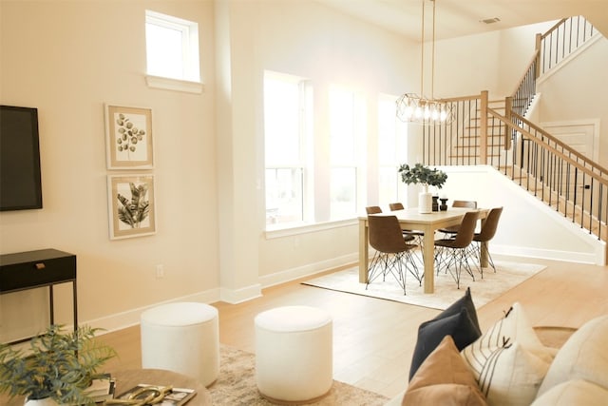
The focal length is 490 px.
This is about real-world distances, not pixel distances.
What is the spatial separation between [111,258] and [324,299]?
214 cm

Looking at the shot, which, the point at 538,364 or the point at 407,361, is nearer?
the point at 538,364

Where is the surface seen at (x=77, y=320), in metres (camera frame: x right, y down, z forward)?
(-1.74, 0.90, 3.75)

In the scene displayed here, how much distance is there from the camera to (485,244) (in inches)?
253

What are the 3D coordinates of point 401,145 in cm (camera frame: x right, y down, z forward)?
(170, -100, 854)

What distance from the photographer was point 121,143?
4.26m

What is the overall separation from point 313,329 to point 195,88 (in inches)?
116

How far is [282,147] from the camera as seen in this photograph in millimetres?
6160

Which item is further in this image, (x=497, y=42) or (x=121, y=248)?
(x=497, y=42)

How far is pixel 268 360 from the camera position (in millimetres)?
2887

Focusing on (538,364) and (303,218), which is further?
(303,218)

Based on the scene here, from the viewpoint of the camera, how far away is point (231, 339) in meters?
3.97

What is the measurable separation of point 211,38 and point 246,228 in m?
1.99

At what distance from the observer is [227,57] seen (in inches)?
193

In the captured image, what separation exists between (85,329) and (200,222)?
3.16 metres

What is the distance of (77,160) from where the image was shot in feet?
13.1

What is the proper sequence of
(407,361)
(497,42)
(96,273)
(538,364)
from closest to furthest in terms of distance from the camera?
(538,364)
(407,361)
(96,273)
(497,42)

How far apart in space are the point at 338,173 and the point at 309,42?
1913 millimetres

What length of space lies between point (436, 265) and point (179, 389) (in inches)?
207

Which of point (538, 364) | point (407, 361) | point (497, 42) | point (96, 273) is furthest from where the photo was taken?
point (497, 42)

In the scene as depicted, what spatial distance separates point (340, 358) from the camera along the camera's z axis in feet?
11.7

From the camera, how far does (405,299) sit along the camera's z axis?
5.08 m

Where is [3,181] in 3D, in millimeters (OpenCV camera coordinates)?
(-2171, -158, 3531)
